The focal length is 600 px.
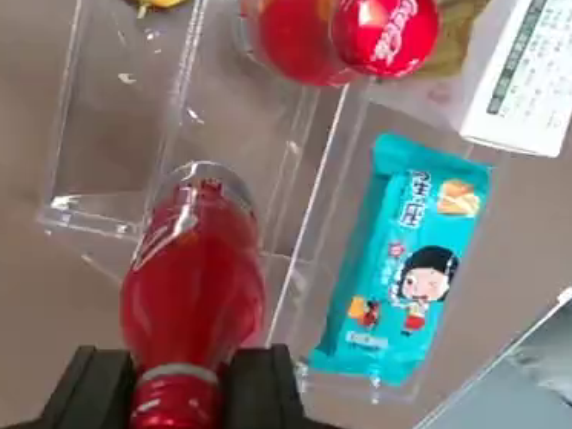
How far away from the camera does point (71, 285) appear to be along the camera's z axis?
44.2 cm

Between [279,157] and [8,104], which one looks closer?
[8,104]

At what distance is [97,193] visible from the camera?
0.42 meters

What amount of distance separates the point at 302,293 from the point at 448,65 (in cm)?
30.0

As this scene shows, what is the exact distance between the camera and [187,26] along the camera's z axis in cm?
40.1

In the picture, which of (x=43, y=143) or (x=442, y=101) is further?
(x=43, y=143)

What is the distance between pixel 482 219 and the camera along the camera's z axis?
1.607 feet

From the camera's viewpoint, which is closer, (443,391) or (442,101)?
(442,101)

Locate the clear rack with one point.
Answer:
(135, 48)

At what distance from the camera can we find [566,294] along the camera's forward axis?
526 millimetres

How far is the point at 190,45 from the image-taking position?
405 millimetres

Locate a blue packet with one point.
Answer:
(404, 262)

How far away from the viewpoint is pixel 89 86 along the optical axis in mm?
399

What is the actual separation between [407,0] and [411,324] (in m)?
0.16

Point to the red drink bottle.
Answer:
(190,322)

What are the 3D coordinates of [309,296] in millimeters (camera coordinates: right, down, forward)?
(17, 66, 488)

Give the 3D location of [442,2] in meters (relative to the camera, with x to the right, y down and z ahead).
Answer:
(0.059, -0.081, 0.230)

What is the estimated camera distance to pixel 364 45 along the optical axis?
170mm

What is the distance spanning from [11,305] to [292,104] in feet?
0.86

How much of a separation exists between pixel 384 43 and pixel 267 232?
30.0 cm
